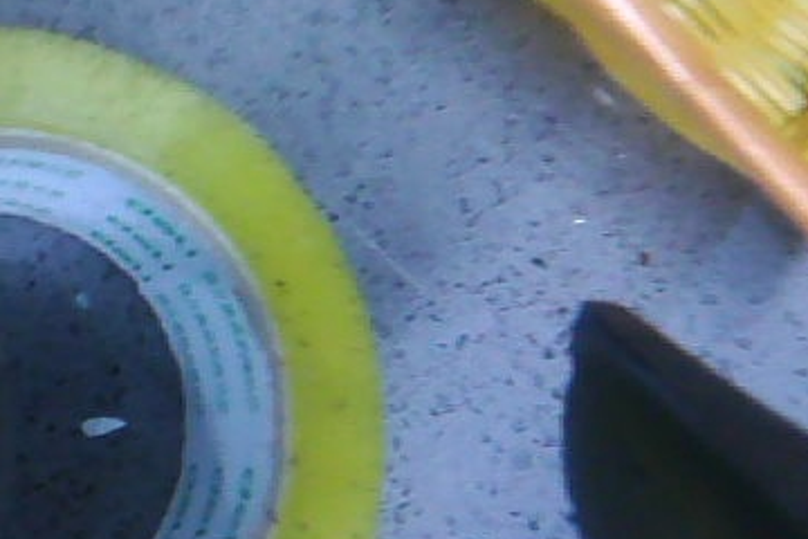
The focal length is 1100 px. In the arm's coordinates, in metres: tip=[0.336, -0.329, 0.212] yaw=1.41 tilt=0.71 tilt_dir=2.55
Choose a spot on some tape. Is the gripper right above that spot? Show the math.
Tape: at (43, 126)
Where the gripper would land: (98, 437)
Error right in the image ≈ -0.021 m
Error up in the image ≈ 0.043 m
Image right, in the arm's axes = (cos(yaw), sin(yaw)) = (cos(1.41), sin(1.41)) = (0.160, 0.987)
Image up, in the arm's axes = (-sin(yaw), cos(yaw)) = (-0.987, 0.160)
Move = error right * image right + error up * image up = -0.021 * (0.160, 0.987) + 0.043 * (-0.987, 0.160) = (-0.046, -0.014) m
Target = tip + move = (0.336, -0.329) + (-0.046, -0.014) = (0.290, -0.343) m
Length of the move = sqrt((-0.046)^2 + (-0.014)^2) = 0.048 m
Lined up (within 0.02 m)? 0.048 >= 0.02, so no
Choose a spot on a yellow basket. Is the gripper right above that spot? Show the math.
Yellow basket: at (802, 1)
Where the gripper would land: (98, 437)
Error right in the image ≈ 0.169 m
Error up in the image ≈ 0.112 m
Image right, in the arm's axes = (cos(yaw), sin(yaw)) = (cos(1.41), sin(1.41)) = (0.160, 0.987)
Image up, in the arm's axes = (-sin(yaw), cos(yaw)) = (-0.987, 0.160)
Move = error right * image right + error up * image up = 0.169 * (0.160, 0.987) + 0.112 * (-0.987, 0.160) = (-0.084, 0.185) m
Target = tip + move = (0.336, -0.329) + (-0.084, 0.185) = (0.252, -0.144) m
Length of the move = sqrt((-0.084)^2 + 0.185^2) = 0.203 m
Lined up (within 0.02 m)? 0.203 >= 0.02, so no
